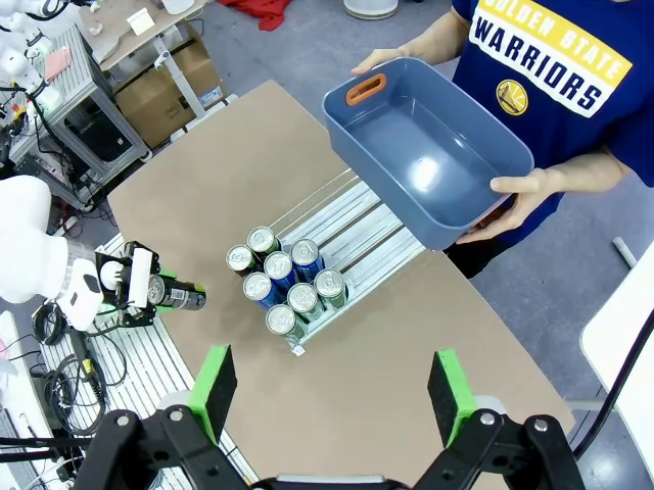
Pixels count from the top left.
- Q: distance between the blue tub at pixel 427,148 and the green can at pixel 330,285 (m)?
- Straight line: 0.285 m.
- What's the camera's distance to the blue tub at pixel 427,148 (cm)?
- Close to 58.4 cm.
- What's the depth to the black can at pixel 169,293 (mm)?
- That's 576 mm.
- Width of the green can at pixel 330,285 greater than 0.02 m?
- yep
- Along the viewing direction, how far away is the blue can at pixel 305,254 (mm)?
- Close to 652 mm.
